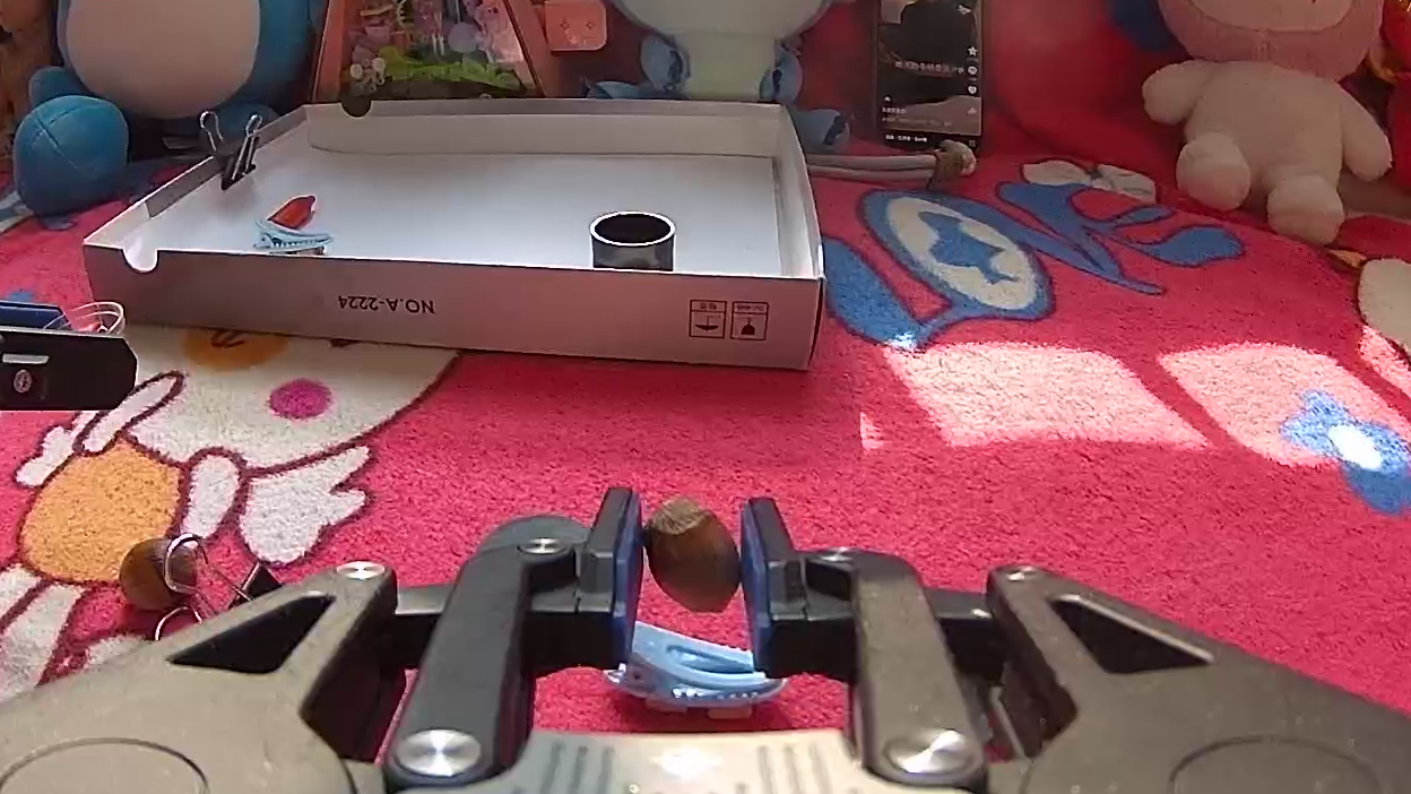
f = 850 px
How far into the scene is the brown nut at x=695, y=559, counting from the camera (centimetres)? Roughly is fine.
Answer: approx. 12 cm
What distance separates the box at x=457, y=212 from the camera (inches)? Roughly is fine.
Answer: approx. 16 in
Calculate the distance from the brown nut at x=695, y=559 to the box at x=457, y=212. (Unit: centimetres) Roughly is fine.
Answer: approx. 32 cm
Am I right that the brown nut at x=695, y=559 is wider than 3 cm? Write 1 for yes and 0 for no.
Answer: 0
